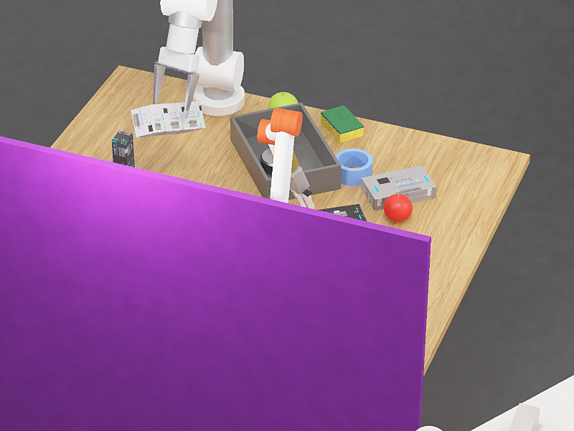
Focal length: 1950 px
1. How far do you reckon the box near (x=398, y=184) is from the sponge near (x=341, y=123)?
0.30 m
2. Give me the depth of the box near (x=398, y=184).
4.93 m
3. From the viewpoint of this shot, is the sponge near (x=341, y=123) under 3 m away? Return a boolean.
false
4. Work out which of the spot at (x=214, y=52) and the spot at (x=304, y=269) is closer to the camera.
the spot at (x=304, y=269)
